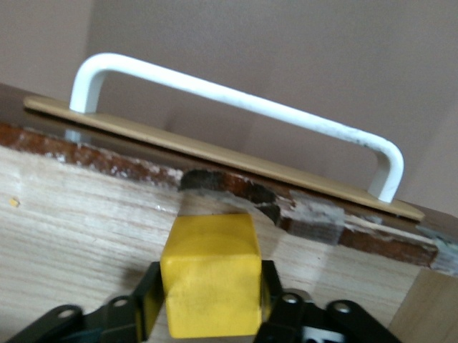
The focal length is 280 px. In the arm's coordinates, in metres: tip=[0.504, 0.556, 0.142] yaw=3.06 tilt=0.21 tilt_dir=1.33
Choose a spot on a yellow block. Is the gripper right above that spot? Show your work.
Yellow block: pixel (210, 275)
Spot straight below the gripper: (212, 273)
Offset right in the image ≈ 0.002 m
Offset up in the image ≈ 0.018 m
Image right, in the arm's axes = (cos(yaw), sin(yaw)) = (cos(3.06), sin(3.06)) = (-0.997, 0.082)
Image up, in the arm's axes = (-sin(yaw), cos(yaw)) = (-0.082, -0.997)
Move = offset right * image right + offset up * image up = 0.002 * (-0.997, 0.082) + 0.018 * (-0.082, -0.997) = (-0.003, -0.018) m
New position = tip + move = (0.504, 0.556) + (-0.003, -0.018) = (0.501, 0.538) m
Distance to move = sqrt((-0.003)^2 + (-0.018)^2) = 0.018 m
Lined up (within 0.02 m)? 0.018 < 0.02, so yes
